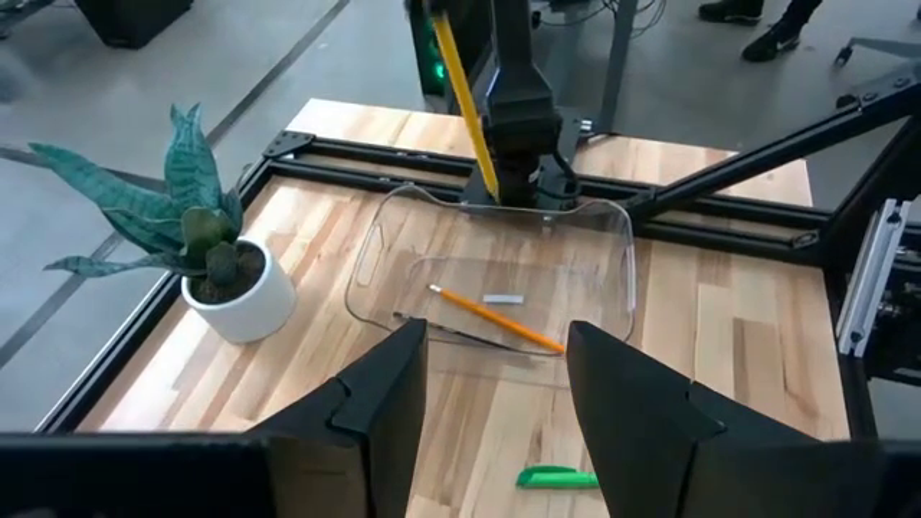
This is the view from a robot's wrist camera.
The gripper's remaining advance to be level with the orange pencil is 0.39 m.
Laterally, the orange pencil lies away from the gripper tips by 0.01 m left.
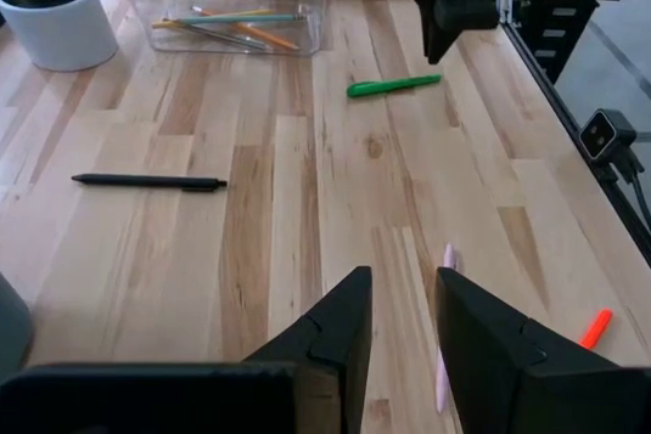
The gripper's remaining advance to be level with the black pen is 0.28 m.
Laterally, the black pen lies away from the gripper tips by 0.19 m left.
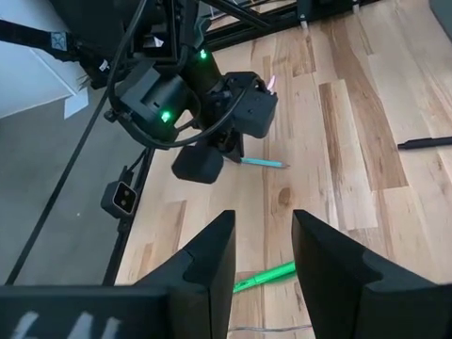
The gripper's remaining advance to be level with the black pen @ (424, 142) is 0.28 m.
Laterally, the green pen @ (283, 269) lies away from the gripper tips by 0.04 m right.
